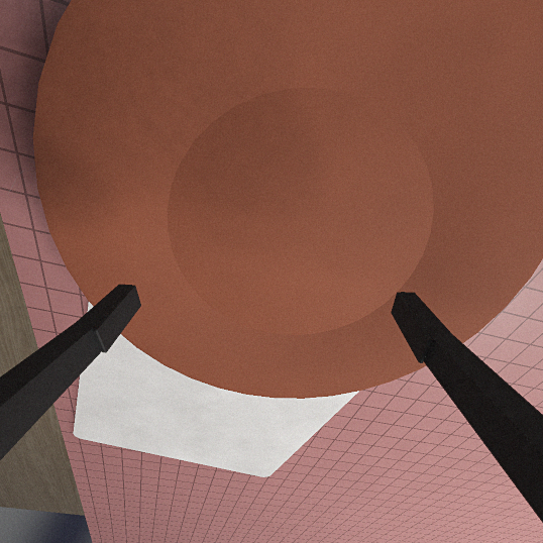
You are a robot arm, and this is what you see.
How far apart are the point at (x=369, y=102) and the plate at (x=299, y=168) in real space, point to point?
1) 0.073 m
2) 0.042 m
2
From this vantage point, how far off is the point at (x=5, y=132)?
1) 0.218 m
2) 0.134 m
2
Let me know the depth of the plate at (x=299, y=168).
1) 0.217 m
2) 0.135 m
2
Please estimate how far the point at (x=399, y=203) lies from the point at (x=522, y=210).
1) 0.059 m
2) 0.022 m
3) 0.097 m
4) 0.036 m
1
